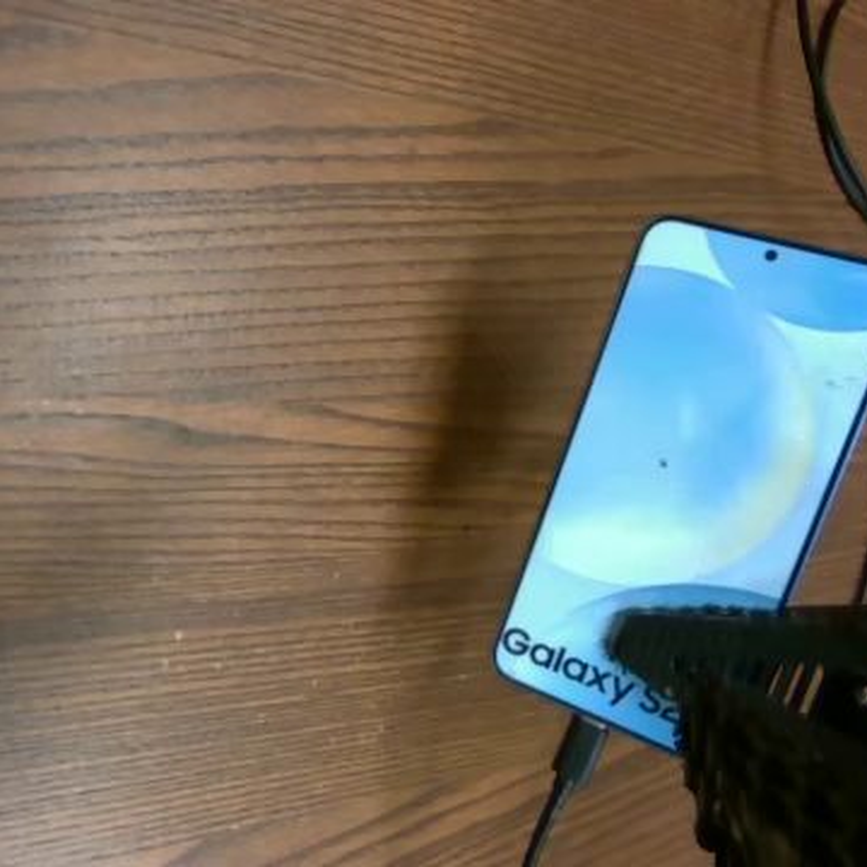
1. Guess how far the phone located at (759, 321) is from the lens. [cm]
about 23.0 centimetres
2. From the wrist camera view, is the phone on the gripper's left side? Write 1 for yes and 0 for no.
0
